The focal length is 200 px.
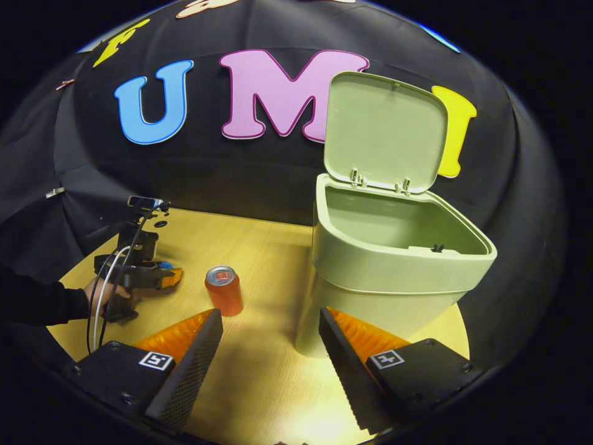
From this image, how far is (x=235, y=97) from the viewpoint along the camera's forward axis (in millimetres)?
375

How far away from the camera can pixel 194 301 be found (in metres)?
0.361

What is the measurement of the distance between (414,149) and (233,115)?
412 mm

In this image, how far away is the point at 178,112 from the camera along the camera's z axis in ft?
1.283

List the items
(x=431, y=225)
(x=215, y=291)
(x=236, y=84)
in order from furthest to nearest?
1. (x=236, y=84)
2. (x=215, y=291)
3. (x=431, y=225)

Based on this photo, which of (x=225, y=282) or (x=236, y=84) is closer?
(x=225, y=282)

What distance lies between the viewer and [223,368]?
0.764 feet

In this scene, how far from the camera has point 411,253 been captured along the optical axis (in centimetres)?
12.2

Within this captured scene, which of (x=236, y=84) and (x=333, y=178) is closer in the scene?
(x=333, y=178)

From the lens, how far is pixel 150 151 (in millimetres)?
488

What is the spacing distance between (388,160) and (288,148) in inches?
11.02

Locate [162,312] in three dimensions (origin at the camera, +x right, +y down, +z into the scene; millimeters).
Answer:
(-281, 221, 311)

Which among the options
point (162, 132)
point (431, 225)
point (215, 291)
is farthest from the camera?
point (162, 132)

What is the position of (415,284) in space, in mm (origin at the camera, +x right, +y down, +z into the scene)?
(100, 55, 134)

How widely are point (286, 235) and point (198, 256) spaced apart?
11.03 inches

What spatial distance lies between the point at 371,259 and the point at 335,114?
0.220 m

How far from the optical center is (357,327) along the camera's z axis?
108 mm

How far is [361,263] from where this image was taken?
13.0 cm

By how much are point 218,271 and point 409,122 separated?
41.2 cm

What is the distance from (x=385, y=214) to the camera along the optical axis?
0.324 m

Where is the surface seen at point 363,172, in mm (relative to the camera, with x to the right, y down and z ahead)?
(103, -85, 279)

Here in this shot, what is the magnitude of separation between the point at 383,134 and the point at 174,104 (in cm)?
51.9

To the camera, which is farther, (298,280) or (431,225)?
(298,280)
